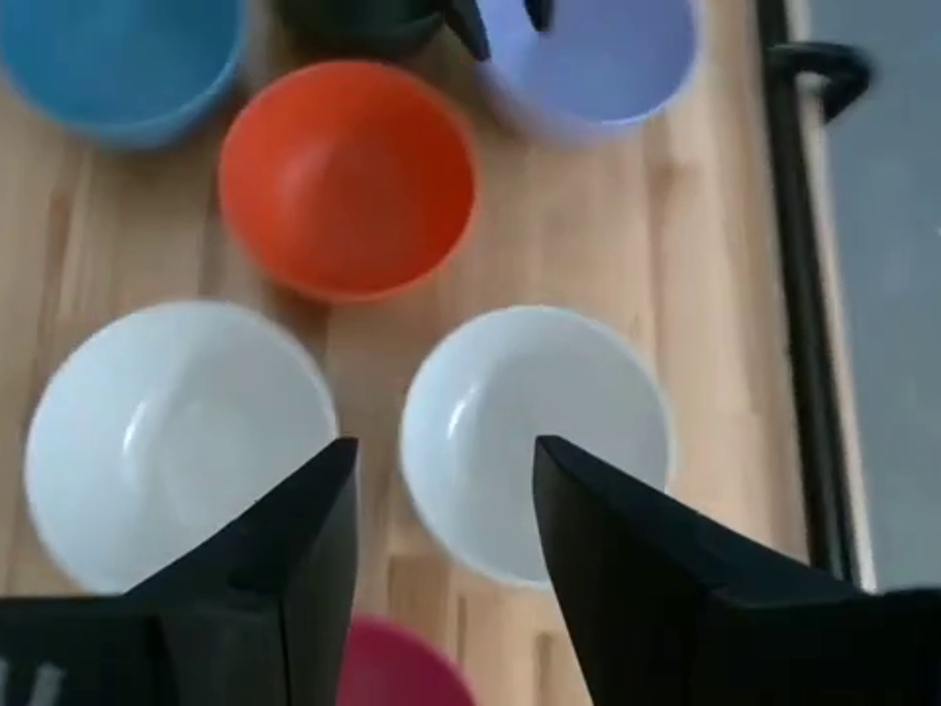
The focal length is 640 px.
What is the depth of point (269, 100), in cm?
37.3
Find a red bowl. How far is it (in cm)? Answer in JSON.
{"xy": [346, 177], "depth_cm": 41.9}
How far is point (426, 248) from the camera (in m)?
0.397
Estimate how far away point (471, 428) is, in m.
0.410
